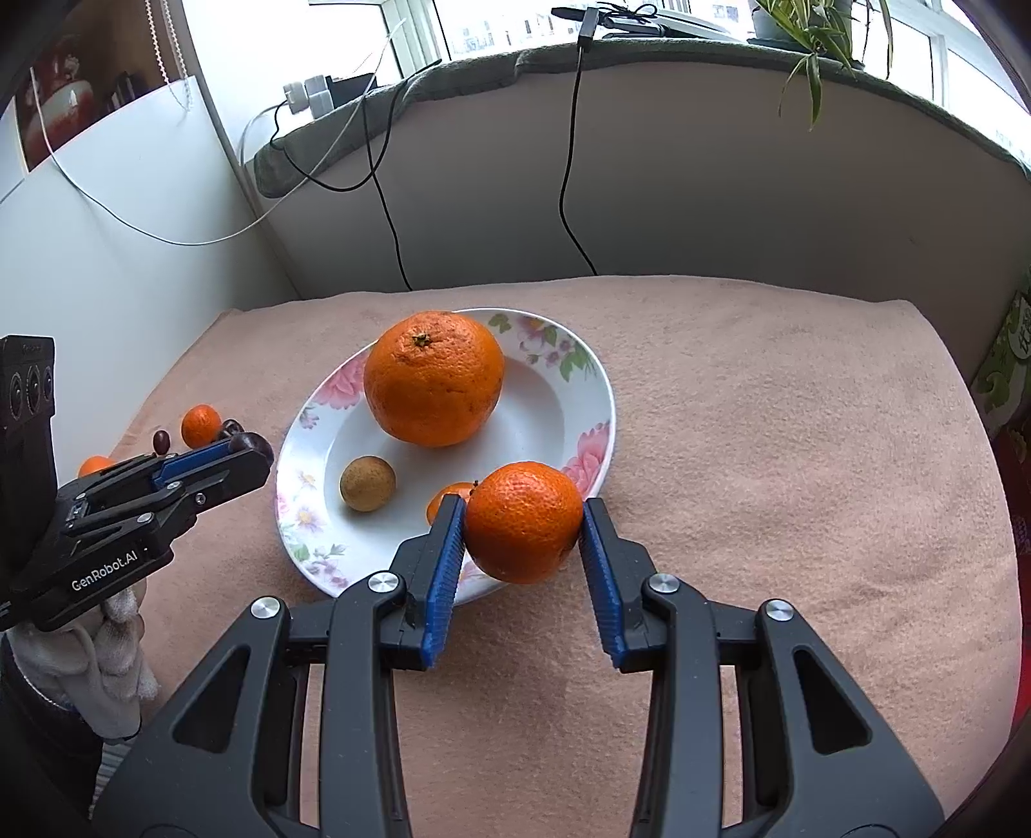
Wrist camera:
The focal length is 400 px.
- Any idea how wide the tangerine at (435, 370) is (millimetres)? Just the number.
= 67
